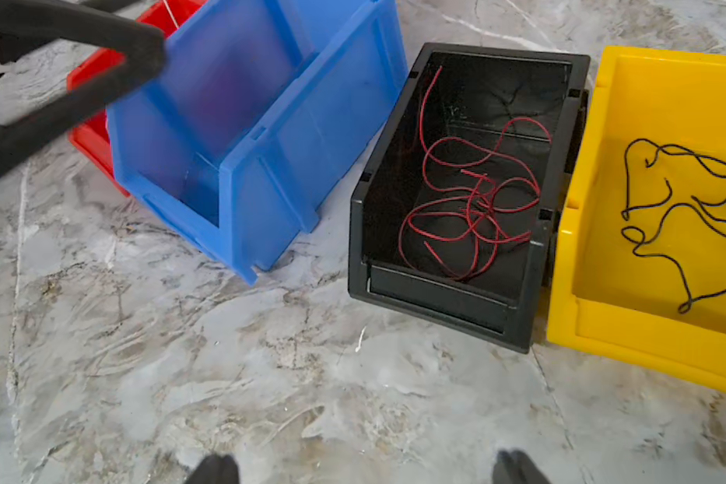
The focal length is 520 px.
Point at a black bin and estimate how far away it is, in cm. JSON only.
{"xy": [494, 84], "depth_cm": 39.3}
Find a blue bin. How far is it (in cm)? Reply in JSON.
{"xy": [229, 181], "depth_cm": 34.1}
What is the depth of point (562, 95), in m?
0.373
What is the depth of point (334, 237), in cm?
41.5
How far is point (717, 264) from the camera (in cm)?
32.8
